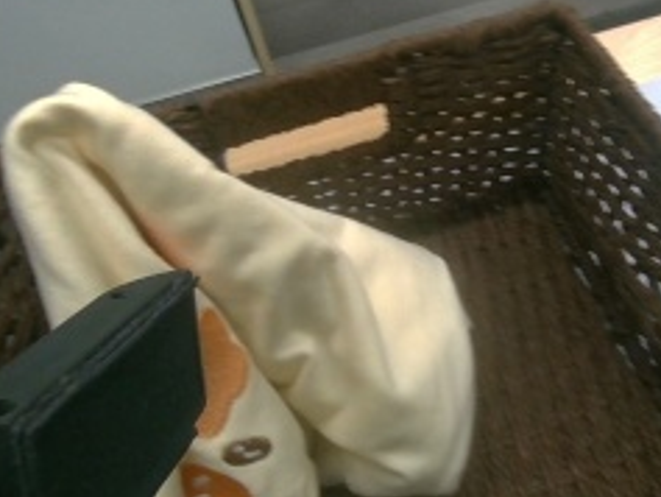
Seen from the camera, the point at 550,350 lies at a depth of 27.9 centimetres.
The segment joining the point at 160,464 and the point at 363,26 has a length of 166.6 centimetres.
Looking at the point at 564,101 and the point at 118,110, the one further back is the point at 564,101.
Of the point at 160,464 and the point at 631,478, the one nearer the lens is the point at 160,464.
